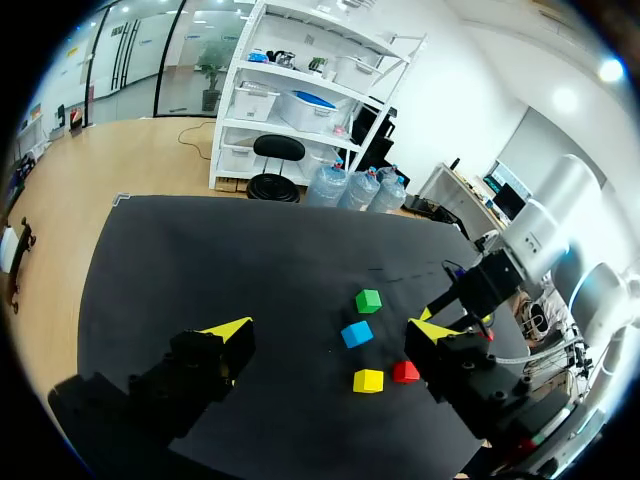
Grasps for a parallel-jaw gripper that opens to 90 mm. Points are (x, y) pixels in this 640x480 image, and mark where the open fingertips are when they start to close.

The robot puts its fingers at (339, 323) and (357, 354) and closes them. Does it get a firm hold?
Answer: Yes

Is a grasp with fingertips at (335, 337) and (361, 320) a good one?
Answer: Yes

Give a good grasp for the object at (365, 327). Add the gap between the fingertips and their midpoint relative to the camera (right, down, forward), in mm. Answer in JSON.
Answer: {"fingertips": [[351, 359], [362, 318]], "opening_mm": 76, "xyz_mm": [42, 142, 297]}

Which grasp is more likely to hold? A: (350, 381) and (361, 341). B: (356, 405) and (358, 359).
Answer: B

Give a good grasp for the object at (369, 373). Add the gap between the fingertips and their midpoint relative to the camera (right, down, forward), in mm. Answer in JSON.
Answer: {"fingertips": [[342, 384], [385, 381]], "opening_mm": 73, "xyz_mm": [50, 197, 249]}

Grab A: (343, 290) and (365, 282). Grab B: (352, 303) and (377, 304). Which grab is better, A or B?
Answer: B

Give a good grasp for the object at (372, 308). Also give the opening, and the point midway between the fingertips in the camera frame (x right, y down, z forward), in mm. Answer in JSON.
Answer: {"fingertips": [[346, 307], [384, 309]], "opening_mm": 77, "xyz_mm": [63, 108, 342]}

